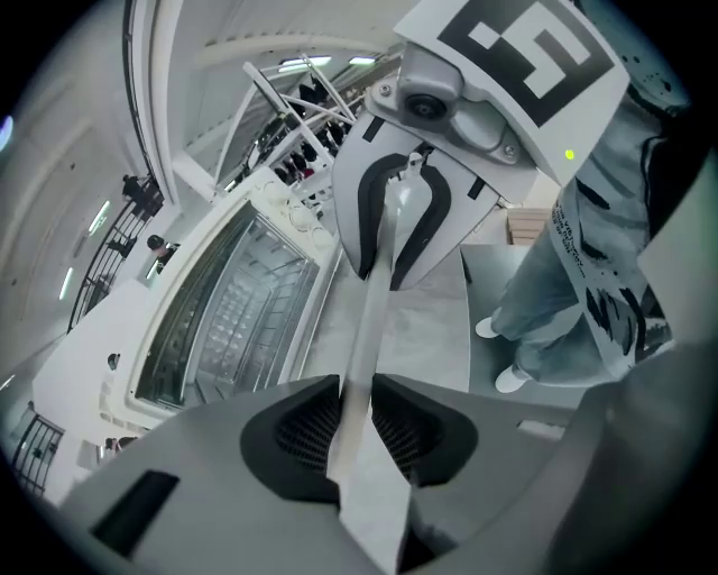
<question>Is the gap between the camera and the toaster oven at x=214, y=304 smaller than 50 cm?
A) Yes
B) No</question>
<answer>A</answer>
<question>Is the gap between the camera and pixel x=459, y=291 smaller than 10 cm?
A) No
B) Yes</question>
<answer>A</answer>
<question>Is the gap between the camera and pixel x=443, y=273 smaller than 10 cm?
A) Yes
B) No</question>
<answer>B</answer>
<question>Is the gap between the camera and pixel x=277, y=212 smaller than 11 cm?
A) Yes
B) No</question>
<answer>B</answer>
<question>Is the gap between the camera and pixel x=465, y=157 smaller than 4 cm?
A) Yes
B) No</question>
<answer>B</answer>
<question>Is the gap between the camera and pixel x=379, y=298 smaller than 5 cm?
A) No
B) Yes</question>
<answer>A</answer>
